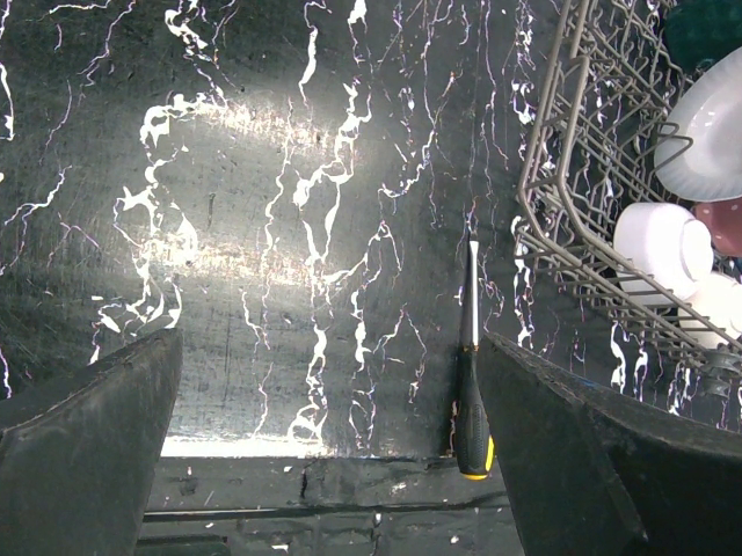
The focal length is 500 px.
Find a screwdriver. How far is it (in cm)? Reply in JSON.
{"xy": [472, 437], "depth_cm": 38.4}
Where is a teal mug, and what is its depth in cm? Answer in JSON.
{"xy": [711, 26], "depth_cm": 55.3}
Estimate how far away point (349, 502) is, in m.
0.37
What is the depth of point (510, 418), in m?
0.12
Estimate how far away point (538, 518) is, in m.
0.10
